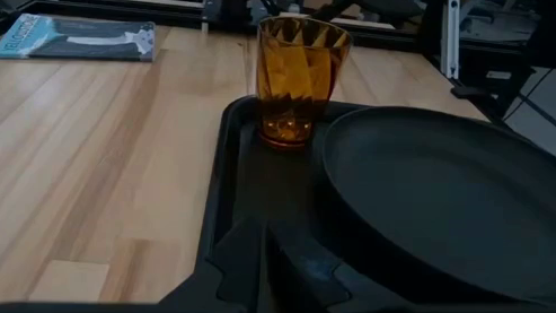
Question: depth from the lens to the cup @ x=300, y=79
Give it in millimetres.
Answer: 344 mm.

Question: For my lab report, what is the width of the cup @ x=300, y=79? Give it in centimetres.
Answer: 7.6 cm.

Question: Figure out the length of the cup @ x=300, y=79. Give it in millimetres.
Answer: 130 mm.

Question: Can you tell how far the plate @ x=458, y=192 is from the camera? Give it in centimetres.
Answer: 37.4 cm.

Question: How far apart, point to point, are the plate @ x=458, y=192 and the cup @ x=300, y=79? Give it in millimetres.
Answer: 202 mm.

